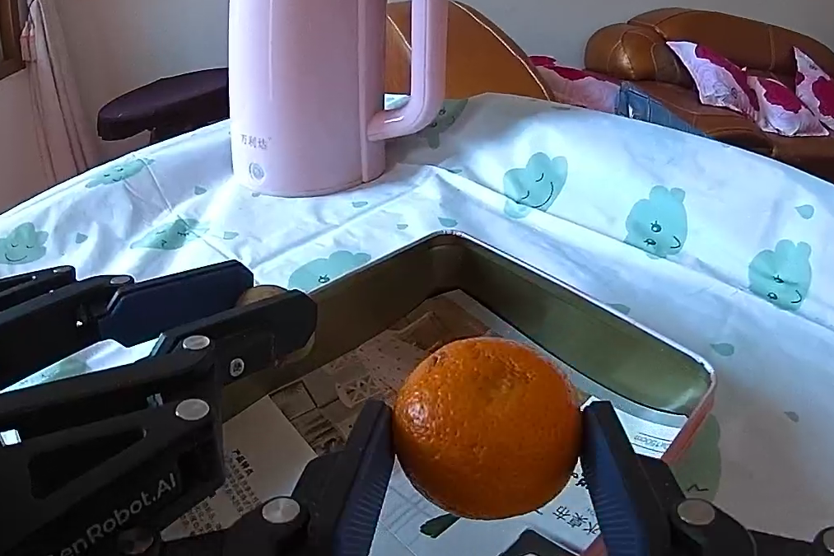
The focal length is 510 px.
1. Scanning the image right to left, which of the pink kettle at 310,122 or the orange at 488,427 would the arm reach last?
the pink kettle
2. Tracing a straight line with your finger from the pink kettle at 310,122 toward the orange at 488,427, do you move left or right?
right
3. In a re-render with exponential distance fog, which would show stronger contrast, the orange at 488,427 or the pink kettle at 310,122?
the orange
